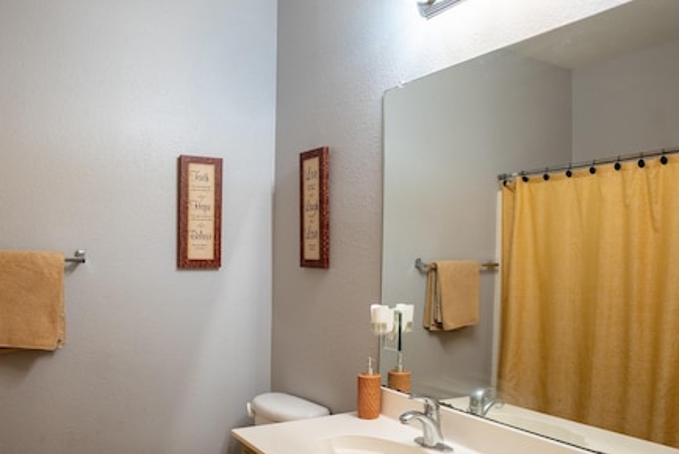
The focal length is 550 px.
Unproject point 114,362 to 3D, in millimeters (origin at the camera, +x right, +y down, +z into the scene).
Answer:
(-1000, 602, 2324)

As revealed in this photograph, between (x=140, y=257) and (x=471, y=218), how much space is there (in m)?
1.46

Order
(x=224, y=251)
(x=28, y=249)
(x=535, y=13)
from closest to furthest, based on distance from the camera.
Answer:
(x=535, y=13)
(x=28, y=249)
(x=224, y=251)

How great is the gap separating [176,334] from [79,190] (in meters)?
0.77

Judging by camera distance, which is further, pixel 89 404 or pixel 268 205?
pixel 268 205

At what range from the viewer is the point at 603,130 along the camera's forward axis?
139 cm

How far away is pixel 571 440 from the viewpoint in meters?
1.38

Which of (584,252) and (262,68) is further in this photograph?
(262,68)

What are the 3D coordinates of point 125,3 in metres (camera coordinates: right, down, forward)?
(-0.95, -0.99, 2.43)

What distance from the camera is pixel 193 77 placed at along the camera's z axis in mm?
2565

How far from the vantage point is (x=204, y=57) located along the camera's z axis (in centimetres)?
260

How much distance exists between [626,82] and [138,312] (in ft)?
6.56

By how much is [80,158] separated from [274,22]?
117cm

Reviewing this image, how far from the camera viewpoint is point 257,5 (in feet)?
9.01

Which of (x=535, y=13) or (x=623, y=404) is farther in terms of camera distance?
(x=535, y=13)

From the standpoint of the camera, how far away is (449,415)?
1681 mm

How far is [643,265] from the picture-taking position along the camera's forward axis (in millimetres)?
1298

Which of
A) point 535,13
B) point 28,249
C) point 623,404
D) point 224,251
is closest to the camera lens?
point 623,404

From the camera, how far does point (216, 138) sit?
261 cm

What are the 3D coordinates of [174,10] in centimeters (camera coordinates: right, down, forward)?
(-76, -99, 254)

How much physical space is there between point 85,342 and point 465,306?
5.25 ft

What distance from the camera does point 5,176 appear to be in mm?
2149

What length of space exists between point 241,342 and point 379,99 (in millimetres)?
1316
